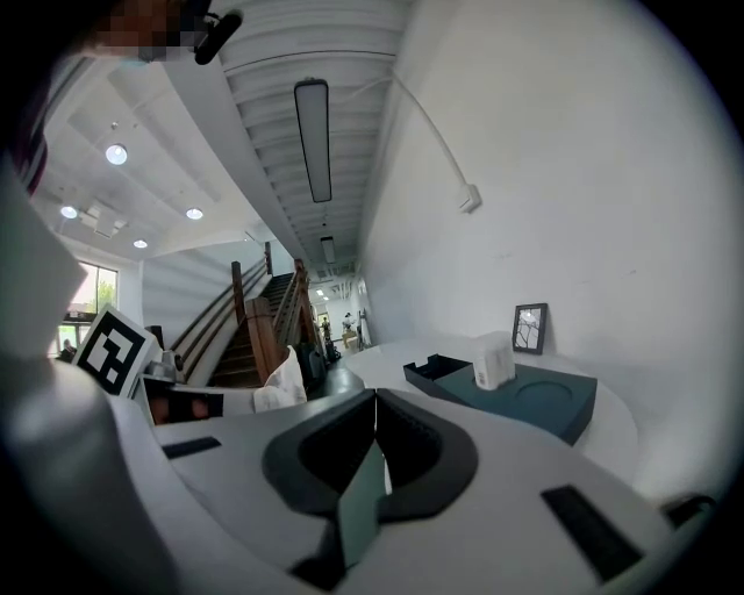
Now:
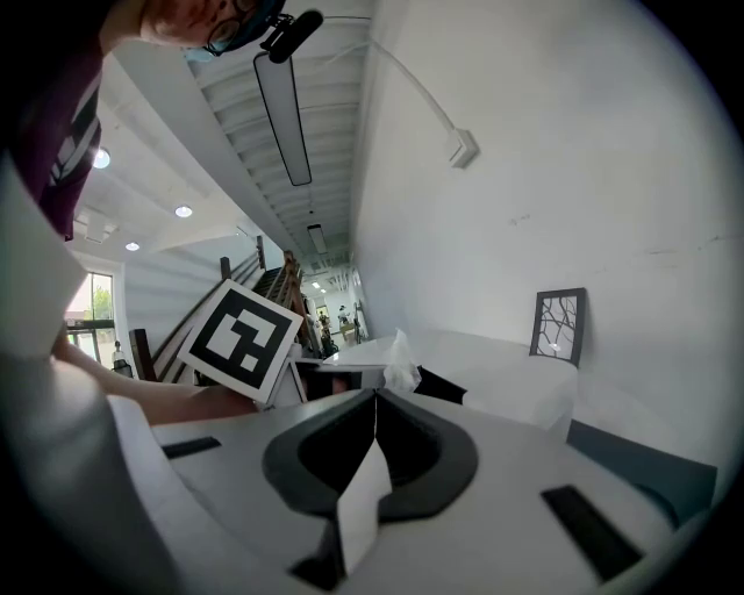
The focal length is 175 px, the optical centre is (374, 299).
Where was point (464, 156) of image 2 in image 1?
[470, 206]
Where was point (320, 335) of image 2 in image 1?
[323, 341]
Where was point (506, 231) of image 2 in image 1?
[495, 263]
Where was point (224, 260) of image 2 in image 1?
[236, 265]
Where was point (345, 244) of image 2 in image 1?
[353, 255]
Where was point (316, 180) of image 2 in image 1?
[335, 197]
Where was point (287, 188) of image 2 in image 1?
[306, 203]
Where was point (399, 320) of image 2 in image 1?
[405, 327]
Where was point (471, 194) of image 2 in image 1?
[472, 234]
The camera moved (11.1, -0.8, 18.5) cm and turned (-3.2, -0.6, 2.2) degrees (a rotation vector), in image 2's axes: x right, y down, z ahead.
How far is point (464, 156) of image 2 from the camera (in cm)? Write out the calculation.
In image 1: (470, 206)
Lens distortion: too large to triangulate
Estimated depth ~ 37.4 cm
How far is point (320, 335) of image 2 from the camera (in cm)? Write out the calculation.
In image 1: (323, 341)
Lens distortion: small
Without the rotation = (323, 341) rotated by (3.2, 0.6, -2.2) degrees = (327, 333)
Disparity in x = 327 - 320 = 7 px, too small to triangulate
Estimated depth ~ 348.9 cm
